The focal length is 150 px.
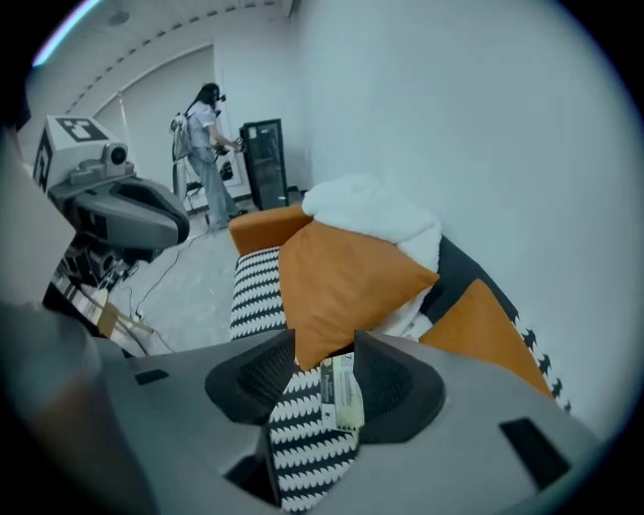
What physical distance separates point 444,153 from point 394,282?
1.097 feet

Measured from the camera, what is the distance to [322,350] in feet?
1.126

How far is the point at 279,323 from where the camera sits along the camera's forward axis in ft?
1.511

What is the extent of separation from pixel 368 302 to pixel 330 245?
0.646ft

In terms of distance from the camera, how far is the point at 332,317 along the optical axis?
13.31 inches

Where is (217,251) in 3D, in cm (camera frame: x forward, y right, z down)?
(144.4, -112.1, -4.6)

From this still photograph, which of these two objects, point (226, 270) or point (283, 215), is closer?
point (283, 215)

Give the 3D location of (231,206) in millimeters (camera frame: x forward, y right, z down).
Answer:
(1863, -1247, -685)

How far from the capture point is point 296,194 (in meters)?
2.230

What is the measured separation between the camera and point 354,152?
2.203 feet

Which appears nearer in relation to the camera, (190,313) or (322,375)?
(322,375)

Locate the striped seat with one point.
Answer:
(302,443)

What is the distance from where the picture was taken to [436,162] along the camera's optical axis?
0.294m

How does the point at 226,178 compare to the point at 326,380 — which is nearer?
the point at 326,380

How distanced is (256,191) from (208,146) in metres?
0.832

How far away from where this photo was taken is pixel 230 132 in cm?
159.3

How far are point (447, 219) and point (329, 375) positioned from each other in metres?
0.479

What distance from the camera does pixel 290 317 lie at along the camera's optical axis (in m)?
0.408
